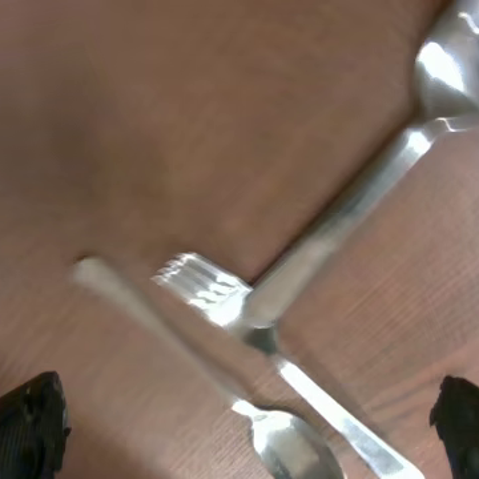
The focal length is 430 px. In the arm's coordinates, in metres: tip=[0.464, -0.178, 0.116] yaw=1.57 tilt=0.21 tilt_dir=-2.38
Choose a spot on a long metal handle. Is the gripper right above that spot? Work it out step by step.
Long metal handle: at (278, 288)
Where the gripper would land: (288, 238)
Error right in the image ≈ -0.005 m
Error up in the image ≈ -0.026 m
Image right, in the arm's axes = (cos(yaw), sin(yaw)) = (cos(1.57), sin(1.57)) = (0.001, 1.000)
Image up, in the arm's axes = (-sin(yaw), cos(yaw)) = (-1.000, 0.001)
Move = error right × image right + error up × image up = -0.005 × (0.001, 1.000) + (-0.026) × (-1.000, 0.001) = (0.026, -0.005) m
Goal = tip + move = (0.464, -0.178) + (0.026, -0.005) = (0.490, -0.183) m
Length of the move = √(0.026² + (-0.005)²) = 0.026 m
Lined up (within 0.02 m)? 0.026 ≥ 0.02, so no
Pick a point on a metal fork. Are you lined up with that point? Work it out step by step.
Metal fork: at (214, 292)
Where the gripper would land: (288, 238)
Error right in the image ≈ -0.038 m
Error up in the image ≈ -0.031 m
Image right, in the arm's axes = (cos(yaw), sin(yaw)) = (cos(1.57), sin(1.57)) = (0.001, 1.000)
Image up, in the arm's axes = (-sin(yaw), cos(yaw)) = (-1.000, 0.001)
Move = error right × image right + error up × image up = -0.038 × (0.001, 1.000) + (-0.031) × (-1.000, 0.001) = (0.031, -0.038) m
Goal = tip + move = (0.464, -0.178) + (0.031, -0.038) = (0.495, -0.216) m
Length of the move = √(0.031² + (-0.038)²) = 0.049 m
Lined up (within 0.02 m)? 0.049 ≥ 0.02, so no
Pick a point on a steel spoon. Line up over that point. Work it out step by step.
Steel spoon: at (294, 451)
Where the gripper would land: (288, 238)
Error right in the image ≈ 0.007 m
Error up in the image ≈ -0.127 m
Image right, in the arm's axes = (cos(yaw), sin(yaw)) = (cos(1.57), sin(1.57)) = (0.001, 1.000)
Image up, in the arm's axes = (-sin(yaw), cos(yaw)) = (-1.000, 0.001)
Move = error right × image right + error up × image up = 0.007 × (0.001, 1.000) + (-0.127) × (-1.000, 0.001) = (0.127, 0.007) m
Goal = tip + move = (0.464, -0.178) + (0.127, 0.007) = (0.591, -0.171) m
Length of the move = √(0.127² + 0.007²) = 0.127 m
Lined up before moving (within 0.02 m)? 0.127 ≥ 0.02, so no
